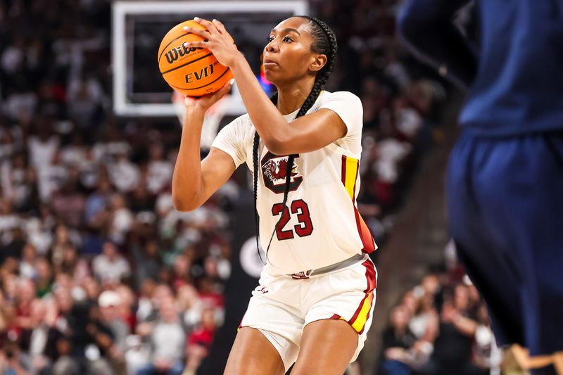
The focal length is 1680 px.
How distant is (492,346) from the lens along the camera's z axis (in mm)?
18812

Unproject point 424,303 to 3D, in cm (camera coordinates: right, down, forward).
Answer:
(178, 145, 2094)

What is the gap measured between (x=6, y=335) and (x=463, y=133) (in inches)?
644

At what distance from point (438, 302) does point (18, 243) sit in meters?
7.00

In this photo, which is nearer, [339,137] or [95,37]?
[339,137]

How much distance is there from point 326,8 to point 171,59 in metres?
27.6

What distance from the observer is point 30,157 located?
2925cm

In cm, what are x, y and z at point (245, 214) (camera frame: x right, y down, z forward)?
(-39, 30, 1842)

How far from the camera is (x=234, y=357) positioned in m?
7.64

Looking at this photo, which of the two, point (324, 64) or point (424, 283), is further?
point (424, 283)

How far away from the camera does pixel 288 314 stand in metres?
7.91

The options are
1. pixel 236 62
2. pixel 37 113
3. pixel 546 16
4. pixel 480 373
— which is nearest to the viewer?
pixel 546 16

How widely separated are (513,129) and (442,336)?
48.8 ft

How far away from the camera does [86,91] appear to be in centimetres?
3131

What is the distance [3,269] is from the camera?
23.2 metres

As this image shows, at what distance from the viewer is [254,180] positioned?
8.12 meters

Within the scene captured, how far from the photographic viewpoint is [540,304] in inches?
175

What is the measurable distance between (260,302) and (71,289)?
45.8 ft

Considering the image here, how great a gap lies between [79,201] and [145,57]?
23.7 ft

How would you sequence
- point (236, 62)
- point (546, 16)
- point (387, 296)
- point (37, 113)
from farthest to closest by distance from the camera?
point (37, 113), point (387, 296), point (236, 62), point (546, 16)

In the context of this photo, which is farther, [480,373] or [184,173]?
[480,373]

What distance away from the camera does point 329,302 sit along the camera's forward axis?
768 centimetres

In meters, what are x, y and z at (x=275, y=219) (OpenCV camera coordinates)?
(-0.03, 0.15, 7.96)
